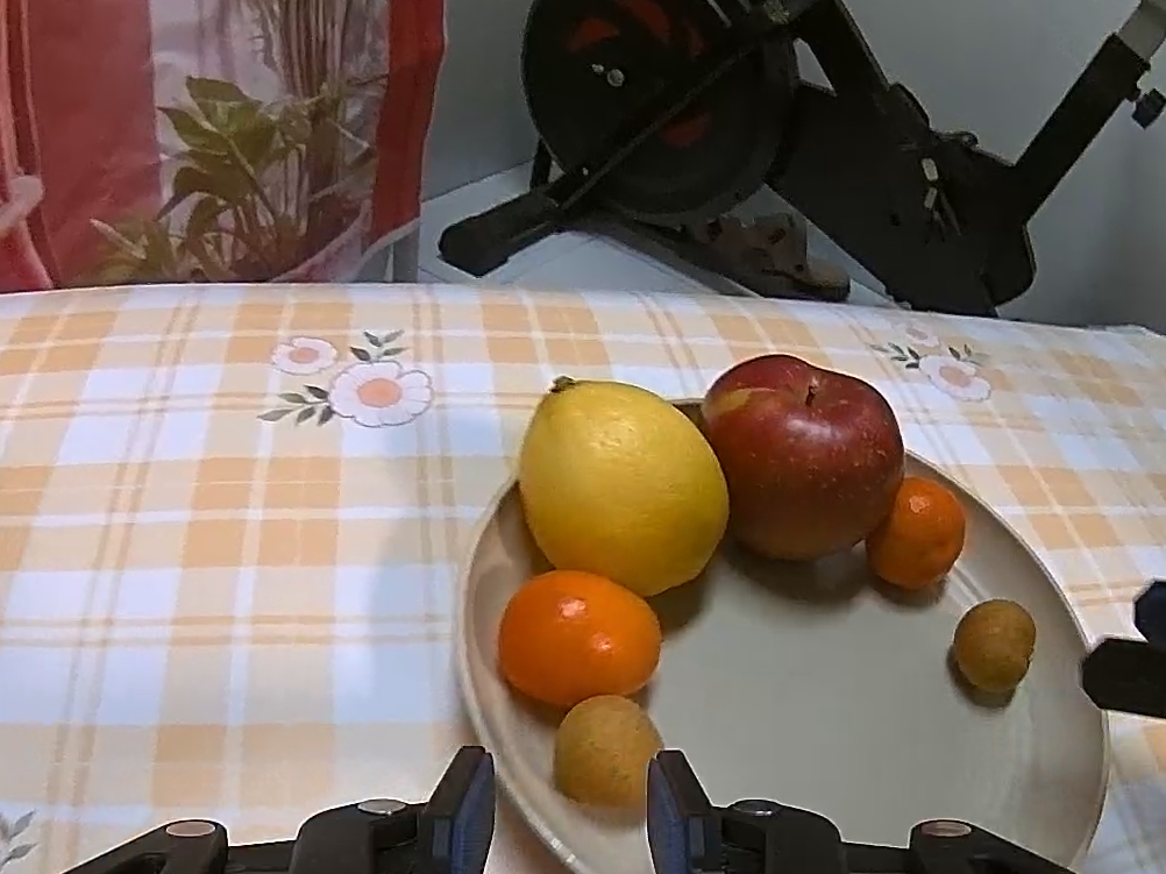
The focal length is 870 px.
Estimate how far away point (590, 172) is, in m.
1.297
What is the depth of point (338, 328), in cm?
33.9
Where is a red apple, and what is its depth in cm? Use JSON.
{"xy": [805, 457], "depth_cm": 23.8}
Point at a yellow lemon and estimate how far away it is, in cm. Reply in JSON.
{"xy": [625, 487], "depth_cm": 22.4}
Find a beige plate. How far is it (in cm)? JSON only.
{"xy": [817, 708], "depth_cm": 24.3}
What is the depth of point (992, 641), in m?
0.239
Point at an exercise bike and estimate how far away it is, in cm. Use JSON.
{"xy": [817, 102], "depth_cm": 104.2}
